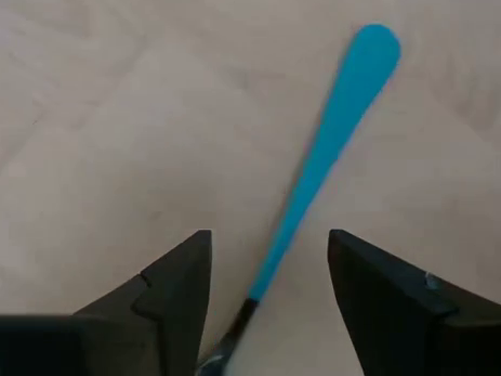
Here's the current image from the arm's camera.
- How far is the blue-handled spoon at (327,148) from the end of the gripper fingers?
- Around 1.7 in.
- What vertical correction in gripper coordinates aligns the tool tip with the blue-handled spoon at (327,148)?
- Up by 0.8 in.
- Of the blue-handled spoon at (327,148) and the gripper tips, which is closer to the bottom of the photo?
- The gripper tips.
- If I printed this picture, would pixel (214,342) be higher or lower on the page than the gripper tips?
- Lower.
